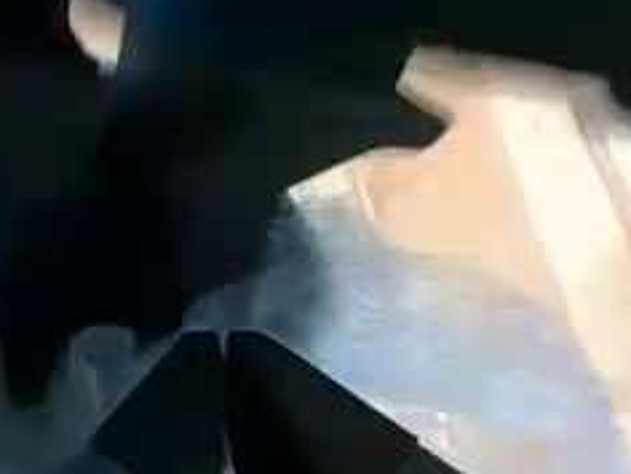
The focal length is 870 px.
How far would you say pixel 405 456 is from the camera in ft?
0.245

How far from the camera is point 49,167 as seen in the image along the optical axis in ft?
0.334

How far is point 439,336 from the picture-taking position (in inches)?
10.78

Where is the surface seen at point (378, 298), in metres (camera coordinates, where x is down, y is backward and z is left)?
(0.019, -0.274, -0.017)

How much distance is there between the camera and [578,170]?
1.160 feet

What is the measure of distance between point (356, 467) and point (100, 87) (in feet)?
0.166

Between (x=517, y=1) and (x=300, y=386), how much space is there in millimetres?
48

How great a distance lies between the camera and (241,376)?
9.4 centimetres

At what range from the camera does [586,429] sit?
0.896ft

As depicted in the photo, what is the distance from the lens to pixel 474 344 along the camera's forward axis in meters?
0.277

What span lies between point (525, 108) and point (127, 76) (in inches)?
11.49

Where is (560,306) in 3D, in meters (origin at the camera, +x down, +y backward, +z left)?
(0.022, -0.302, -0.077)

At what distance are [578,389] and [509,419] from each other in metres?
0.030

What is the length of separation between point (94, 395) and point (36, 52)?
6.2 centimetres

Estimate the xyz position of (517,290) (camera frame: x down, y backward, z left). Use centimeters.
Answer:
(1.7, -29.9, -6.3)

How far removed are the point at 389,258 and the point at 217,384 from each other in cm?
20.0

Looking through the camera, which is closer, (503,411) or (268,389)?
(268,389)

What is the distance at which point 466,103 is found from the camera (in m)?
0.358

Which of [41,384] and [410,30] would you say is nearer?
[410,30]

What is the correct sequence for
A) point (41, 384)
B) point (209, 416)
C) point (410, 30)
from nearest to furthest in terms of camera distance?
point (410, 30) < point (209, 416) < point (41, 384)

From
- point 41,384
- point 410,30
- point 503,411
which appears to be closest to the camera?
point 410,30

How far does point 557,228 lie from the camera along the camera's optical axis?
12.87 inches

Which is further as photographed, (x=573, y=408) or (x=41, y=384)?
(x=573, y=408)
